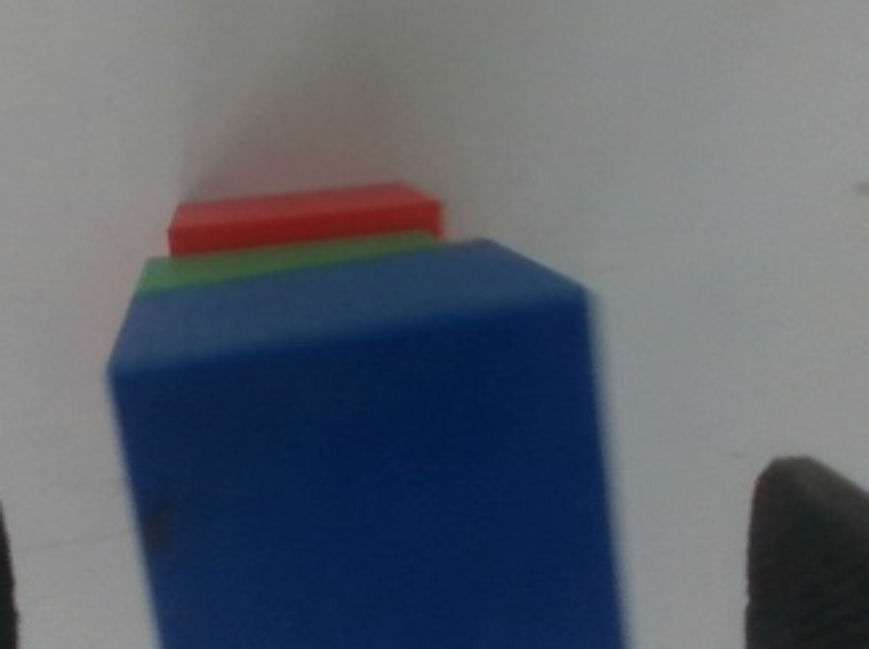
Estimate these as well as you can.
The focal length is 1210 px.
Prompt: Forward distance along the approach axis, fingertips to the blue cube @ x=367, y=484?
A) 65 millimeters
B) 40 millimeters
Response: B

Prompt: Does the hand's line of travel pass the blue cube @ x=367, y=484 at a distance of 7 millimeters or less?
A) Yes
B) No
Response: B

